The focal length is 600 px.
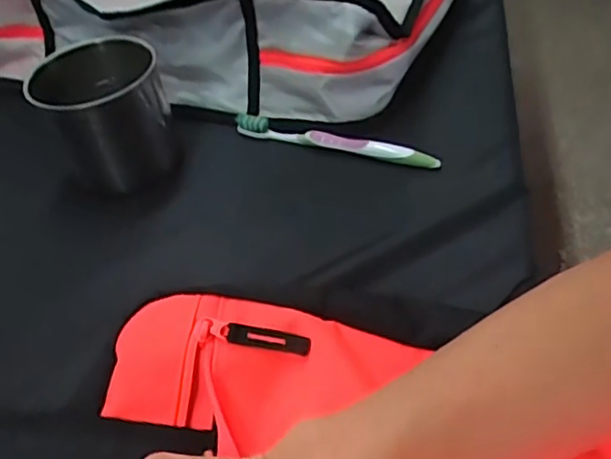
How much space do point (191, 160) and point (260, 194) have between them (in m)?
0.079

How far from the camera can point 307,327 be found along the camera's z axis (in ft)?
1.095

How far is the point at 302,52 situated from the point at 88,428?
14.09 inches

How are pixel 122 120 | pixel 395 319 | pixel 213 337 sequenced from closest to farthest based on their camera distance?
pixel 213 337 < pixel 395 319 < pixel 122 120

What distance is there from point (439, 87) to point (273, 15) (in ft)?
0.838

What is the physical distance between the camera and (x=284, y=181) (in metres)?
0.524

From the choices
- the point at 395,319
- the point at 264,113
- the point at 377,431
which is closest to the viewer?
the point at 377,431

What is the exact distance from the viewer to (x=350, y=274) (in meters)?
0.419

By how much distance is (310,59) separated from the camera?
0.520 m

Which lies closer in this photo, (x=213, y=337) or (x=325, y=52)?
(x=213, y=337)

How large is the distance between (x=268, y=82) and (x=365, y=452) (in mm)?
390

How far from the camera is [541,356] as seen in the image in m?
0.268

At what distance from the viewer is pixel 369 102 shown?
0.540 meters

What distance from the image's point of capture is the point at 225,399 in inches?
12.24

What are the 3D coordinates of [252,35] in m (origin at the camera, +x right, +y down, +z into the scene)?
(-0.046, -0.170, 0.529)

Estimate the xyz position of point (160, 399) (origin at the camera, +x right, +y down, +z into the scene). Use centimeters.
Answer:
(-7.5, 8.8, 31.6)

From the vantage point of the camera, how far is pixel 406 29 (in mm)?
587

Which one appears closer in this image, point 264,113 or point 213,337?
point 213,337

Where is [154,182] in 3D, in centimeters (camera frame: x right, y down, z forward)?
(-13.1, -4.1, 53.0)

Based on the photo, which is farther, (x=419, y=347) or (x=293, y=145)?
(x=293, y=145)

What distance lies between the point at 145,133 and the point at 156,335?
0.810ft

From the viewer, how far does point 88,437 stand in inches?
11.98

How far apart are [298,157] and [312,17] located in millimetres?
118
